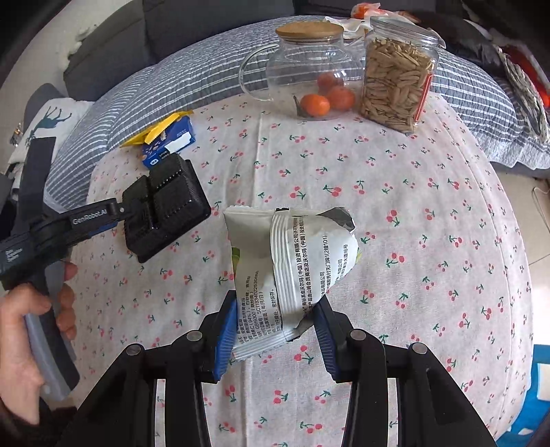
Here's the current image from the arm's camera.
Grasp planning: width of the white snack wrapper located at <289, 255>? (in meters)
0.058

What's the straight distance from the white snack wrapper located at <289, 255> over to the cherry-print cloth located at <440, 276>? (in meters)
0.156

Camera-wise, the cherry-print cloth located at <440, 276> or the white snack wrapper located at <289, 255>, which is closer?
white snack wrapper

